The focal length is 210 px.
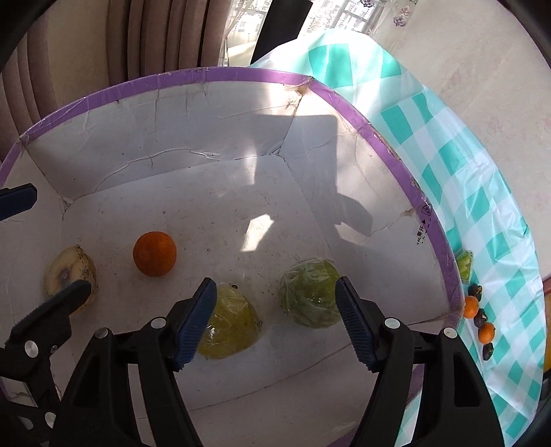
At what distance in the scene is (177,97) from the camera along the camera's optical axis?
0.147 meters

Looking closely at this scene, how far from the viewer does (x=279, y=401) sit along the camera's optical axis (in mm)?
140

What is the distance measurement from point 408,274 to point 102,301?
268 millimetres

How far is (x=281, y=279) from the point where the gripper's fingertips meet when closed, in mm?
64

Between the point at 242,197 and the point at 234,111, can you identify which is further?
the point at 242,197

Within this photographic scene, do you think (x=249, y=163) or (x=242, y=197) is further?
(x=249, y=163)

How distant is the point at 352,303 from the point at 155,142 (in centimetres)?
21.8

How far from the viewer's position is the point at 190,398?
12.3 centimetres

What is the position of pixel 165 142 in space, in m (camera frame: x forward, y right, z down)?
(0.184, -0.115, -0.088)

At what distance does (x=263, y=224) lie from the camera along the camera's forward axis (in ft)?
0.711

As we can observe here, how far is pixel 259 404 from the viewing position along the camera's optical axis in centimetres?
13.6

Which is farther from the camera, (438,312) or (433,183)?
(433,183)

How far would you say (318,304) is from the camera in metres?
0.159

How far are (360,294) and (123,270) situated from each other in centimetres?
23.1

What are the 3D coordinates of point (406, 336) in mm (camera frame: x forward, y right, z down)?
(62, 49, 41)

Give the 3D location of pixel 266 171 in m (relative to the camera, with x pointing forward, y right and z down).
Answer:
(0.248, -0.013, -0.069)

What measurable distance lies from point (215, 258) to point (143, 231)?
79 mm

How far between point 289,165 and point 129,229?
199 mm

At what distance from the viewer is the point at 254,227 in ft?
0.696

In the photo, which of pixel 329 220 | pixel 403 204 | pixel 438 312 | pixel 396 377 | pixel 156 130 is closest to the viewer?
pixel 396 377

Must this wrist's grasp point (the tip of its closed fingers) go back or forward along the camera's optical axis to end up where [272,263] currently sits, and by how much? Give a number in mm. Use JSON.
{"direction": "forward", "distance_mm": 71}

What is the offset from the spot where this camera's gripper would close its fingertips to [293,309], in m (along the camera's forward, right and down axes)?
(0.037, 0.012, 0.031)

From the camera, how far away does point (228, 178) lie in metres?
0.231

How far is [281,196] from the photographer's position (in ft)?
0.779

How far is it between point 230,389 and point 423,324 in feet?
0.535

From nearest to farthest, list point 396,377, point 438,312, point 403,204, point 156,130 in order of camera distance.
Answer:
point 396,377 < point 438,312 < point 403,204 < point 156,130

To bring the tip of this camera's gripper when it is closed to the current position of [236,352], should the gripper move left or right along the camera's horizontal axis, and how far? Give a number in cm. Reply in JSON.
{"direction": "left", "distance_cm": 3.3}
